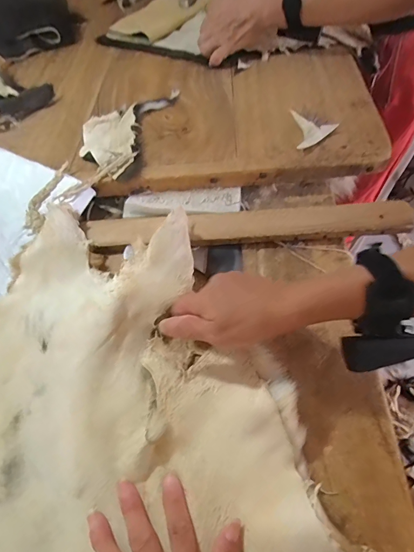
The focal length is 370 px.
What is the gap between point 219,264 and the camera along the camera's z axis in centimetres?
44.3

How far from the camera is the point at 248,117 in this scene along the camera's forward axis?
0.556 m

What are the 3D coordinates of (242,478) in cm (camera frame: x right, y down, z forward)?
(2.8, 16.3, 29.0)

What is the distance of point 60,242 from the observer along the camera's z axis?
0.434m

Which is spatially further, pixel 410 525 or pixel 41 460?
pixel 41 460

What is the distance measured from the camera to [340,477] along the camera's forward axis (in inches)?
11.67

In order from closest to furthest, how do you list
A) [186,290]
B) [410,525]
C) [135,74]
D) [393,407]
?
[410,525]
[186,290]
[135,74]
[393,407]

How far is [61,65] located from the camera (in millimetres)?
714

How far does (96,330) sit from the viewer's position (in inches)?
13.96

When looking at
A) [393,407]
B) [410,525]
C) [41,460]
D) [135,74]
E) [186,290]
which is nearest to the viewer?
[410,525]

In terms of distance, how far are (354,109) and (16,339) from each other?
528 millimetres

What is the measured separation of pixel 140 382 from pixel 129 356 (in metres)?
0.027

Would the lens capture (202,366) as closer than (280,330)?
No

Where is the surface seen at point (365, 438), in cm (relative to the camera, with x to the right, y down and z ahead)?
(13.6, 14.0, 30.9)

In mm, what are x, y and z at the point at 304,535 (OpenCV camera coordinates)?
(72, 192, 263)

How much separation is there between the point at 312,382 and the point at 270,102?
426mm

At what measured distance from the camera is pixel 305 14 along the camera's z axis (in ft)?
2.037

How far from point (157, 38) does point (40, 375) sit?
65.5 cm

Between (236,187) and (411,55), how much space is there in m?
0.482

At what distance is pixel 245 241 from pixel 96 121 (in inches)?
11.56

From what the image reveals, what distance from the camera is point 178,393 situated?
0.333 m

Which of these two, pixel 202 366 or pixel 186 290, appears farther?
pixel 186 290

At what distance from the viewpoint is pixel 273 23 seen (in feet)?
1.918
